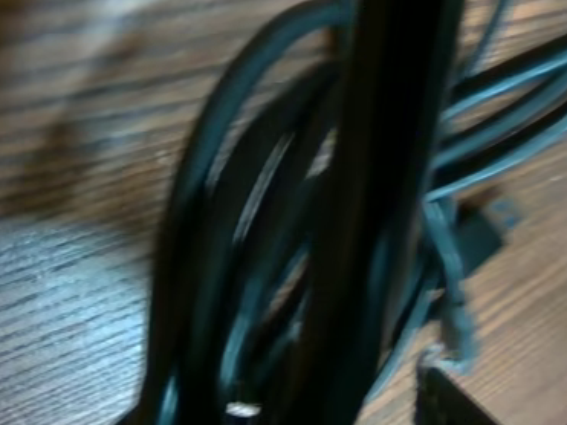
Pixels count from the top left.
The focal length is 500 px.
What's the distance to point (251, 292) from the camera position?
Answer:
around 10.4 cm
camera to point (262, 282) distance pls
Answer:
around 10.6 cm
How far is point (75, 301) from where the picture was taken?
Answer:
around 11.2 cm
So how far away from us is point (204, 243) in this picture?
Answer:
around 10.4 cm
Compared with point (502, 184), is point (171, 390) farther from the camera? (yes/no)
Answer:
no
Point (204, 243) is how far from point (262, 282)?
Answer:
around 1.5 cm
